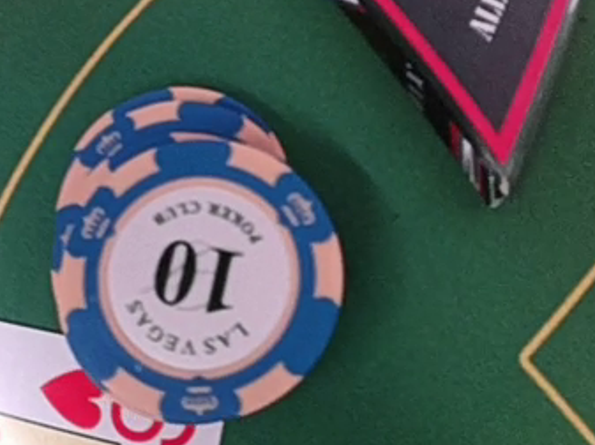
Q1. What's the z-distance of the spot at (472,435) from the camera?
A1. 3.7 in.

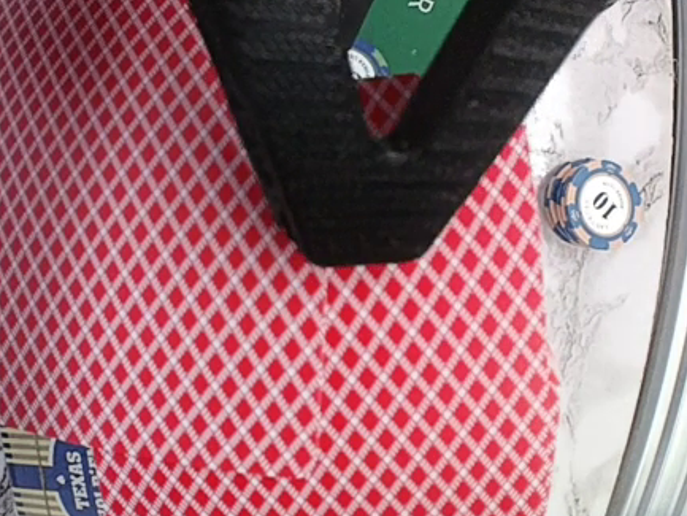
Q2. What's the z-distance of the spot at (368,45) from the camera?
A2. 8.8 in.

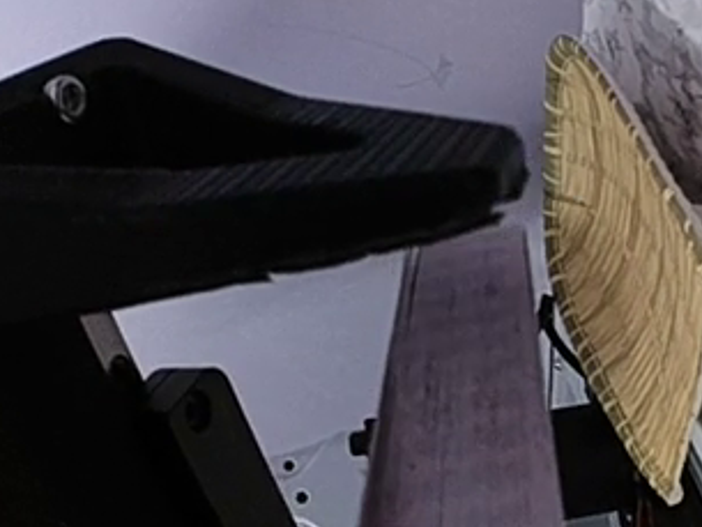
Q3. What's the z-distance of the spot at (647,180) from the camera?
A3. 11.1 in.

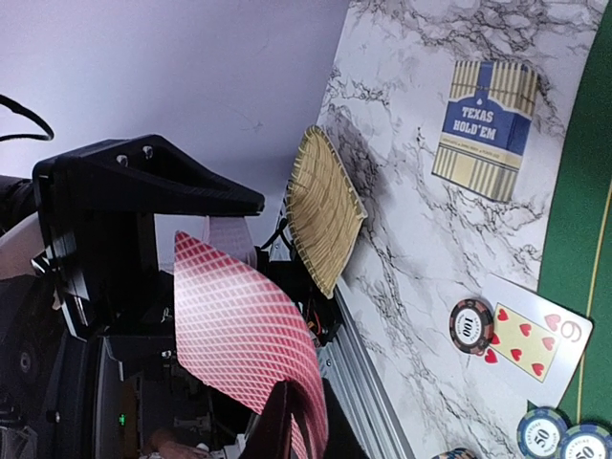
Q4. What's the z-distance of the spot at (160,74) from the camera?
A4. 17.6 in.

